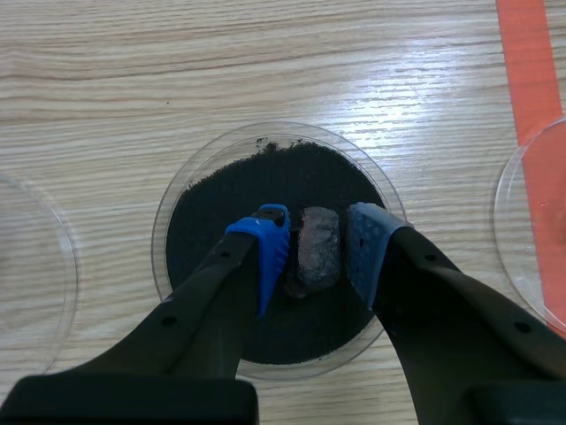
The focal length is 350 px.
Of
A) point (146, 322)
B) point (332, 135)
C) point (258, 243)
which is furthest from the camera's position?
point (332, 135)

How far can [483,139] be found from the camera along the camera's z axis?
0.139 meters

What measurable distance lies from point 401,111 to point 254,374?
0.385ft

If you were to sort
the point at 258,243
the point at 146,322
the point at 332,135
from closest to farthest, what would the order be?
the point at 146,322 → the point at 258,243 → the point at 332,135

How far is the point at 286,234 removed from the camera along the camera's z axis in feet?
0.464

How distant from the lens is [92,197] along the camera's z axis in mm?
135

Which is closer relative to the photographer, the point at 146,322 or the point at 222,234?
the point at 146,322

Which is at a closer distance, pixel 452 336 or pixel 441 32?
pixel 452 336

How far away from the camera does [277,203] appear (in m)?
0.133

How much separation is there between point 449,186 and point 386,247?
0.043 metres

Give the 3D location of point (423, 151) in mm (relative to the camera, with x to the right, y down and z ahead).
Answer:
(55, -27, 138)

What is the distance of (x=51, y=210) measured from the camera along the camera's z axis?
0.441 ft

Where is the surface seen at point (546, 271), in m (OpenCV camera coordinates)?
(0.100, 0.020, 0.132)

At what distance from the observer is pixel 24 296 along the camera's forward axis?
0.426 ft

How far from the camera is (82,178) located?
0.136 metres

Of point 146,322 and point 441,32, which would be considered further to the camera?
point 441,32

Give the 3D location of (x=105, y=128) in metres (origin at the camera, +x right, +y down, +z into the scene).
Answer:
(-0.072, -0.036, 0.139)

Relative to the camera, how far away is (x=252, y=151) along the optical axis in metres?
0.137

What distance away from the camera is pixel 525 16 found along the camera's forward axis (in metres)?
0.146

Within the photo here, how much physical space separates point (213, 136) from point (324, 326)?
0.085m

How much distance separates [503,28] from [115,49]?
16.3 centimetres

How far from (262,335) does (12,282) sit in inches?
3.81

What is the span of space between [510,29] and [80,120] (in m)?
0.182
